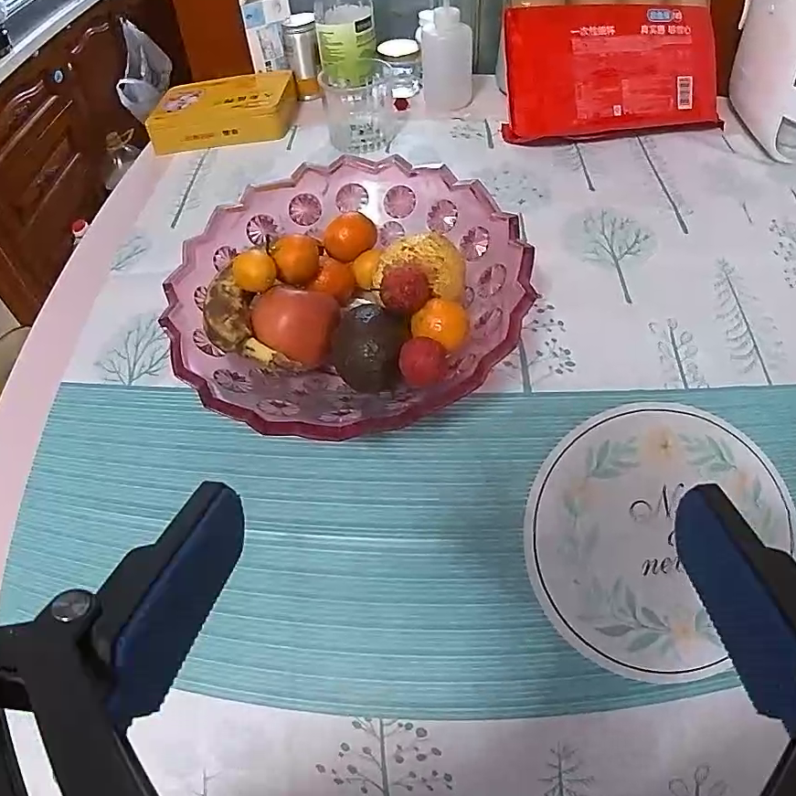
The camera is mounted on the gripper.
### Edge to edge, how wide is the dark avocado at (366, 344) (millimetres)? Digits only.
47

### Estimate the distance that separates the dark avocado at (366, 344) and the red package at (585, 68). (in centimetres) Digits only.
40.6

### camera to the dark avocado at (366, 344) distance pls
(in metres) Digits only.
0.368

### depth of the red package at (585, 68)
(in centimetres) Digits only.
55.5

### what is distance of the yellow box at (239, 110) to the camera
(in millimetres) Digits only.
599

